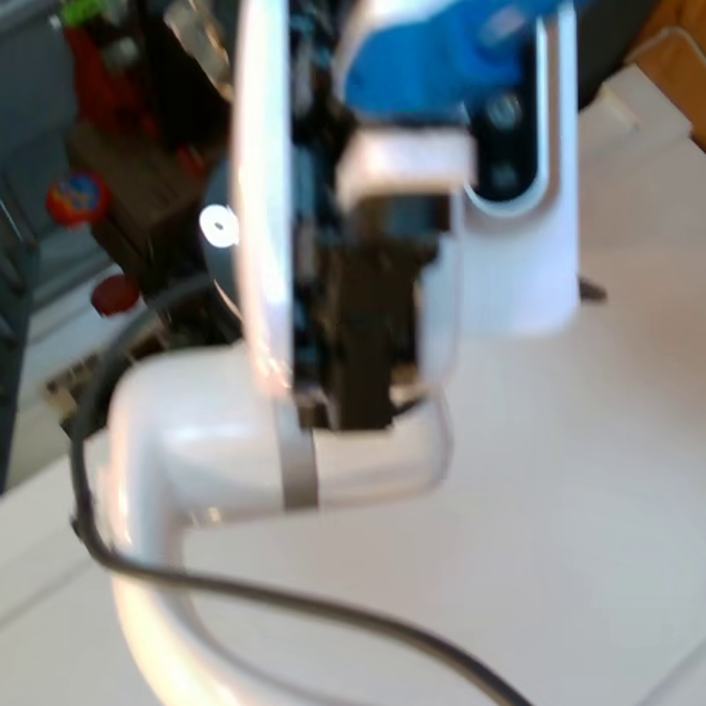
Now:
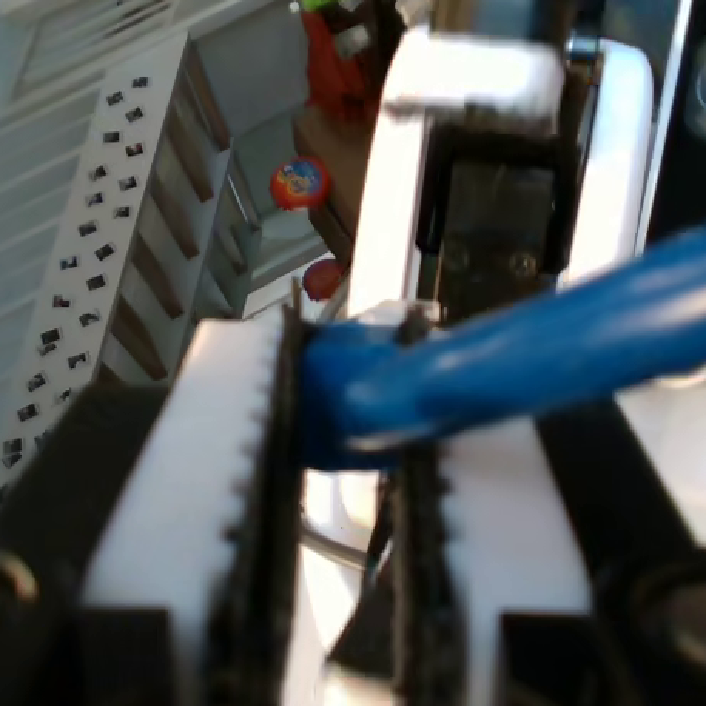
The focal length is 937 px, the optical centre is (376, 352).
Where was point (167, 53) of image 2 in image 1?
out of view
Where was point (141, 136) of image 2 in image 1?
out of view
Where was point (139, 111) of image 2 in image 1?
out of view
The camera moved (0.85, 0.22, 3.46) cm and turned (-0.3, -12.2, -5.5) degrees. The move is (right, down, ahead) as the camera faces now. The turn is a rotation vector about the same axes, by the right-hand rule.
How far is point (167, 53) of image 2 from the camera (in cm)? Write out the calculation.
Match in image 1: out of view, so can't triangulate
Estimated depth ~ 319.4 cm
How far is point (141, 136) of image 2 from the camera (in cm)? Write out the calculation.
Match in image 1: out of view, so can't triangulate
Estimated depth ~ 313.5 cm
